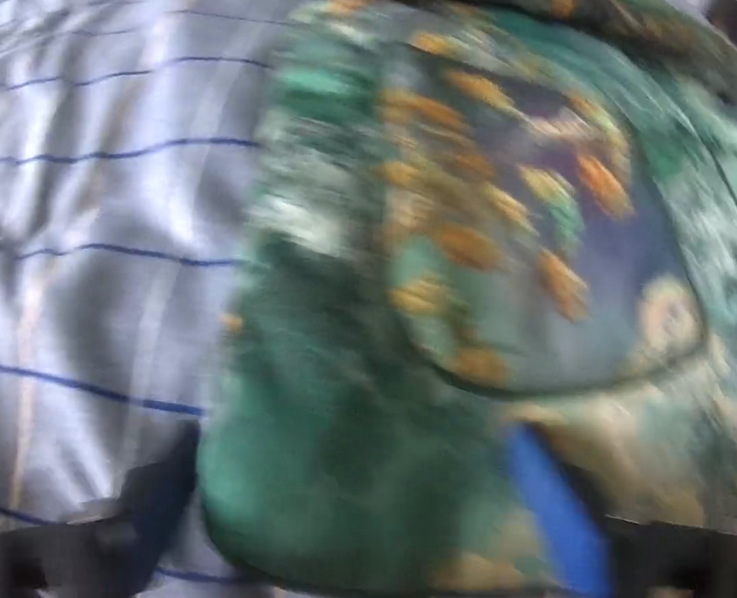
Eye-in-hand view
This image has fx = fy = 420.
Input: what depth is the point at (652,246) at
[cm]
Output: approximately 14.2 centimetres
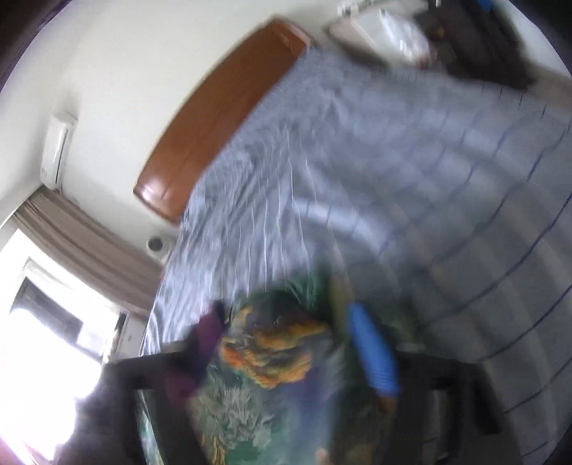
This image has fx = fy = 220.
Input: what depth is the point at (244,162) at
[cm]
Output: approximately 119.0 centimetres
